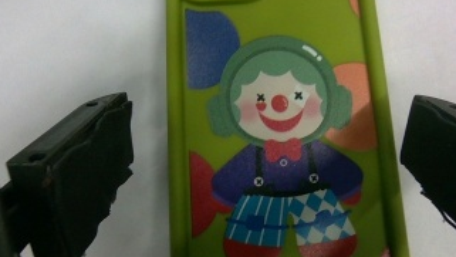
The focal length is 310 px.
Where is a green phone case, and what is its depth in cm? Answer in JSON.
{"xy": [286, 198], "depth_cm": 10.0}
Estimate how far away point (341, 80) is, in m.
0.11
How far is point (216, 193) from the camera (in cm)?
10.1
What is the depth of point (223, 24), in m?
0.11
